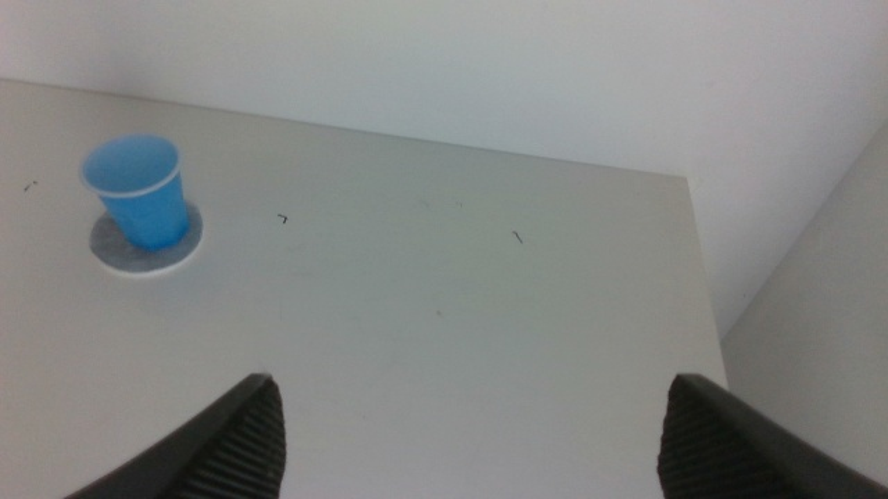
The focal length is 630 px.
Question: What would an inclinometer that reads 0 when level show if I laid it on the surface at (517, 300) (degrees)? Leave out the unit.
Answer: 0

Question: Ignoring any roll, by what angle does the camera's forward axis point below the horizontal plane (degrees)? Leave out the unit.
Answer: 48

